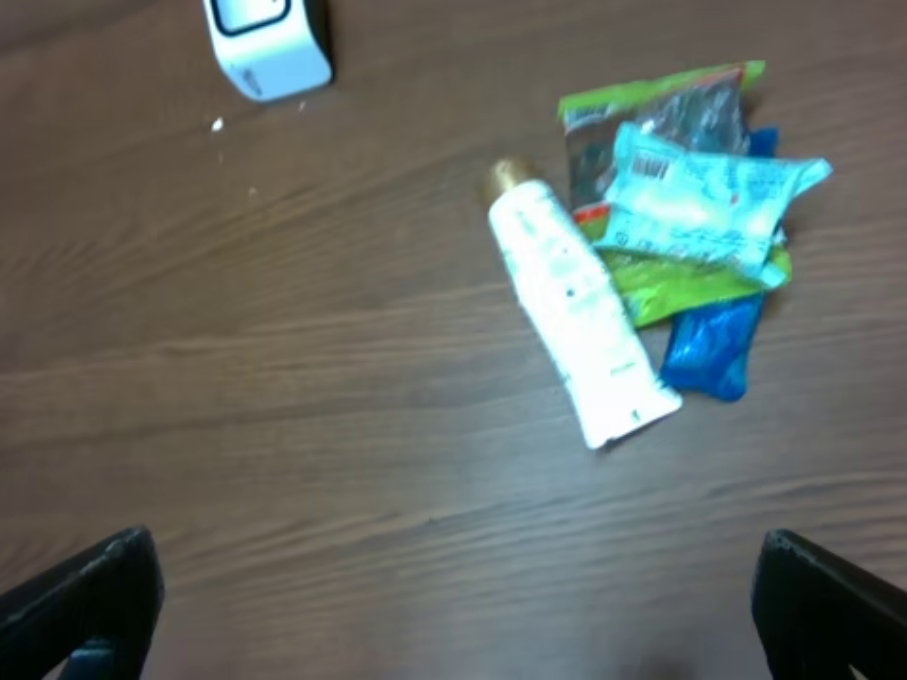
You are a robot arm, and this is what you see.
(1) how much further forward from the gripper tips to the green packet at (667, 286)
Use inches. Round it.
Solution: 13 in
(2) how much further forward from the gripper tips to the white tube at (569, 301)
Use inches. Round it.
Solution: 13 in
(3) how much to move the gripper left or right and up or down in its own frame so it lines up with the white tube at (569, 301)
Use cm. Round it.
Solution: right: 8 cm, then down: 8 cm
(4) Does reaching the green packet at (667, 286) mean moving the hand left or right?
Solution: right
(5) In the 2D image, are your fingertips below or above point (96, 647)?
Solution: above
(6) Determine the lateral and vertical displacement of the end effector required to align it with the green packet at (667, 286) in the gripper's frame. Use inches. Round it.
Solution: right: 6 in, then down: 3 in
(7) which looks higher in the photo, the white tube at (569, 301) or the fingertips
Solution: the white tube at (569, 301)
